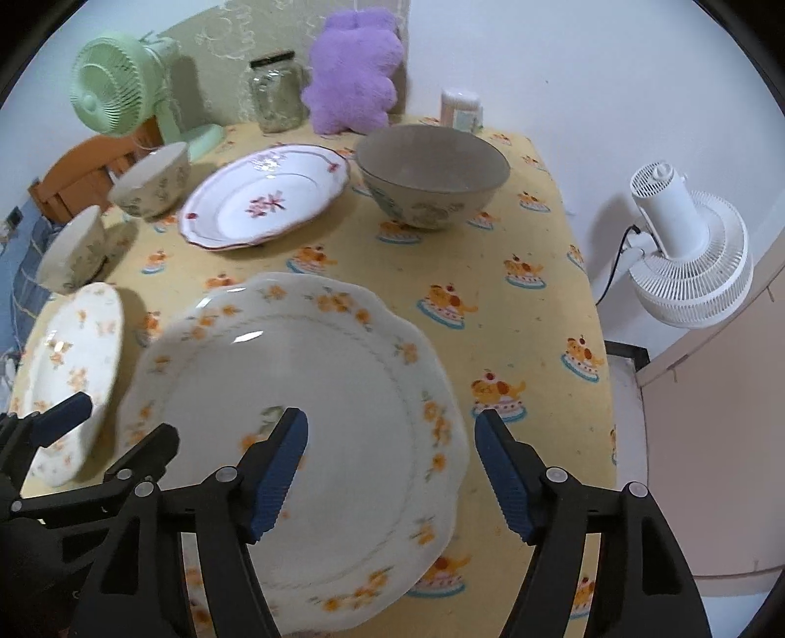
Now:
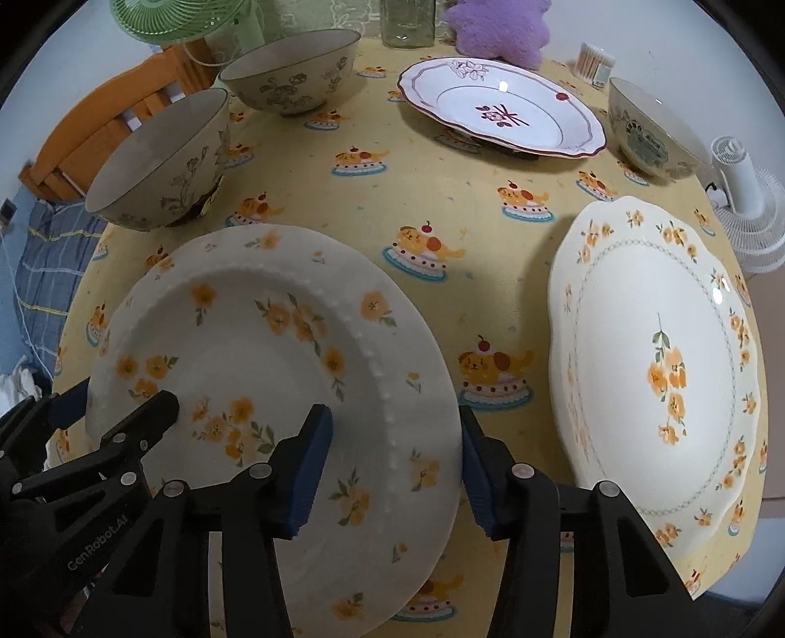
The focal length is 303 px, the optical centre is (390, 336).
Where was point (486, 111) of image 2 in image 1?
[258, 203]
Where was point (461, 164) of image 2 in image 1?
[201, 261]
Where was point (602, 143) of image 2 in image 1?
[311, 215]
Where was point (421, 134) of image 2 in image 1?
hidden
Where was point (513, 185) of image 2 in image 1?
[222, 275]
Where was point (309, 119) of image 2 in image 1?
[159, 221]
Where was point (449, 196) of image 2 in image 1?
[178, 289]
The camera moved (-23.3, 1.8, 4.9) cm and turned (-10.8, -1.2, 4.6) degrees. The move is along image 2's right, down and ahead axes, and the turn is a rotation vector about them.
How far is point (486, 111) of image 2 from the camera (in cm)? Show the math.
In image 1: (258, 203)
Lens distortion: too large to triangulate
Depth by eye ≈ 20.1 cm
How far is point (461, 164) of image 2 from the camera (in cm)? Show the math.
In image 1: (201, 261)
Lens distortion: too large to triangulate
Depth by eye ≈ 18.3 cm
